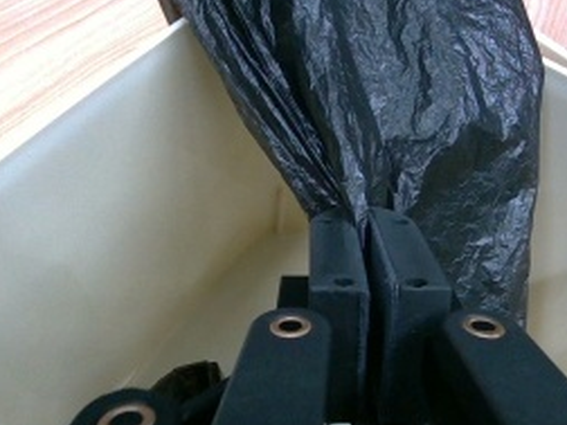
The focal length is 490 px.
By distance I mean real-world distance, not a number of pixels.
Input: Estimate the distance that separates the spot at pixel (x=95, y=57) and the spot at pixel (x=390, y=423).
Output: 313 mm
Input: How far away from the viewer does the spot at pixel (x=95, y=57) sit?
Output: 327 mm
Input: Which is the more faraway one, the spot at pixel (x=345, y=297) or the spot at pixel (x=246, y=250)?
Output: the spot at pixel (x=246, y=250)
Input: distance camera the spot at pixel (x=365, y=115)
Output: 118 mm
Input: Measure how much further back the spot at pixel (x=115, y=109) is relative to the spot at pixel (x=390, y=423).
Output: 49 mm
Input: distance from camera to the spot at pixel (x=237, y=228)?
Output: 231 mm
